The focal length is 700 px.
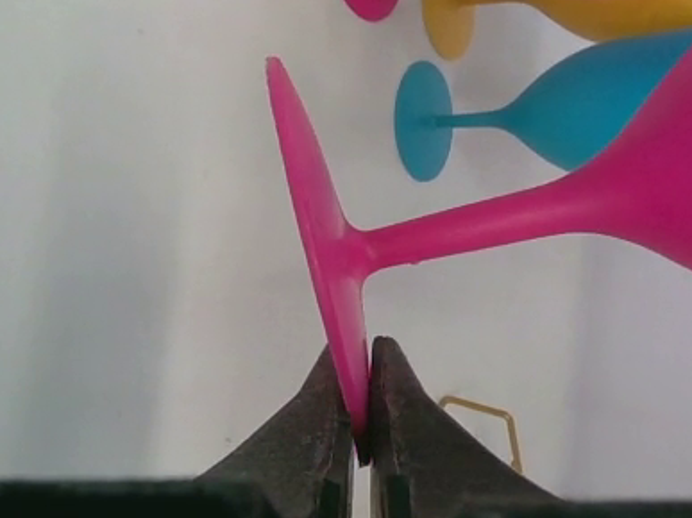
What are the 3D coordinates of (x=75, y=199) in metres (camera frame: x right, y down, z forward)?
(-0.094, -0.021, 0.246)

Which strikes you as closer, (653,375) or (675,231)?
(675,231)

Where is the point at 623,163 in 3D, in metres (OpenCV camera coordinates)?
(0.049, -0.017, 0.122)

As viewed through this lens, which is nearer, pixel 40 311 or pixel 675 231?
pixel 675 231

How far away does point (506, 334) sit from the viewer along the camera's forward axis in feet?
1.945

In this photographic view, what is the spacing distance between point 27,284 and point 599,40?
334 millimetres

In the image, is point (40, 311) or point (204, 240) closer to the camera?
point (40, 311)

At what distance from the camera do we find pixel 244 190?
1.032ft

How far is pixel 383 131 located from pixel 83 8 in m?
0.199

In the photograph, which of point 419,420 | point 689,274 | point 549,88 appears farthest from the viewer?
point 689,274

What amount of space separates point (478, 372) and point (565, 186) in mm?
438

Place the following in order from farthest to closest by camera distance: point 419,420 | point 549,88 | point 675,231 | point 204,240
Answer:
point 549,88
point 204,240
point 675,231
point 419,420

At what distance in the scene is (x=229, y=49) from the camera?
301mm

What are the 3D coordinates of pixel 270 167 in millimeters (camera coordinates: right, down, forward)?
(-35, -43, 328)

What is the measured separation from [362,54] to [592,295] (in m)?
0.499

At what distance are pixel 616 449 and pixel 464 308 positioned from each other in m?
0.351

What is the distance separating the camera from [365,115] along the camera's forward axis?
0.389 metres

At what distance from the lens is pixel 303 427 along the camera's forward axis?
0.094m

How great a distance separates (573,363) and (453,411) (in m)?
0.307

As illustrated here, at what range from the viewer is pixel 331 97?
363 millimetres

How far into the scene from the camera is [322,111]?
358mm

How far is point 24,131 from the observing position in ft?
0.749

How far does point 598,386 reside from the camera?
2.495ft
